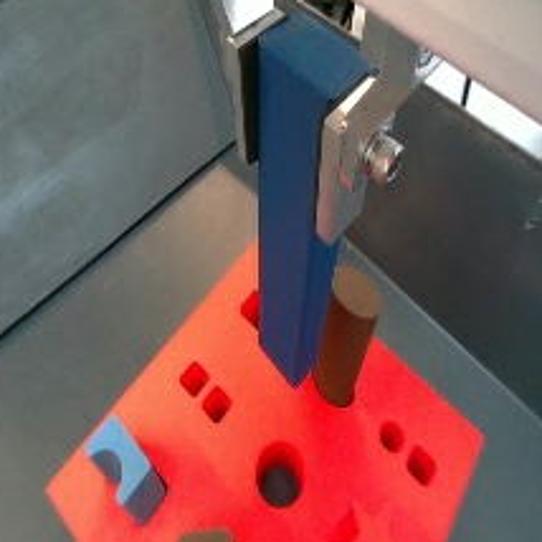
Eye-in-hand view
am i right that point 257,77 is further from camera than point 89,29
Return JSON.
Answer: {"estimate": false}
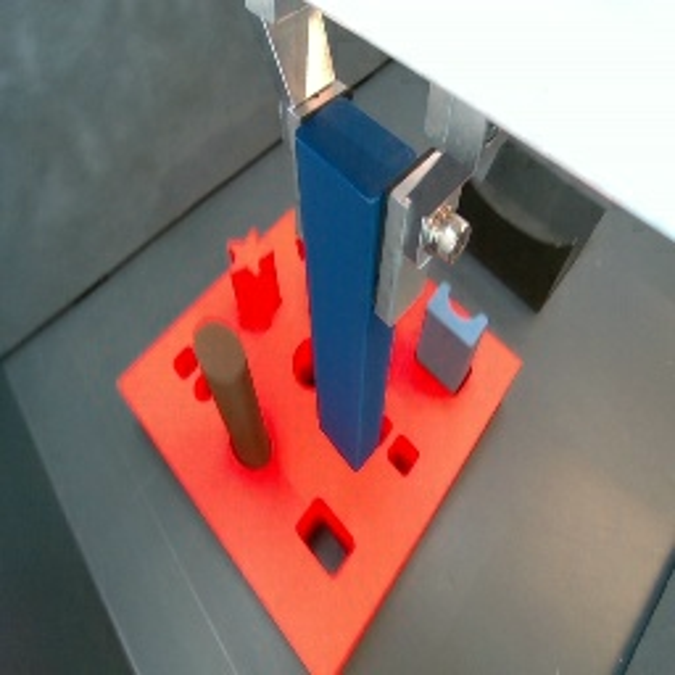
am i right that point 90,291 is further from camera than point 478,468
Return JSON.
Answer: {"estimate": true}
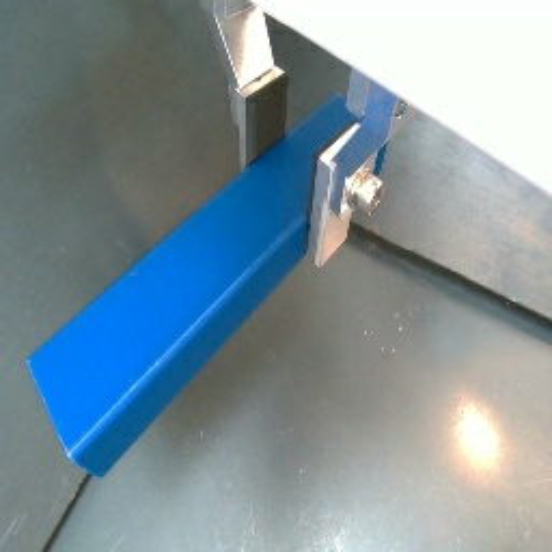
am i right that point 402,408 is further from camera than point 354,236
Return JSON.
Answer: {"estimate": false}
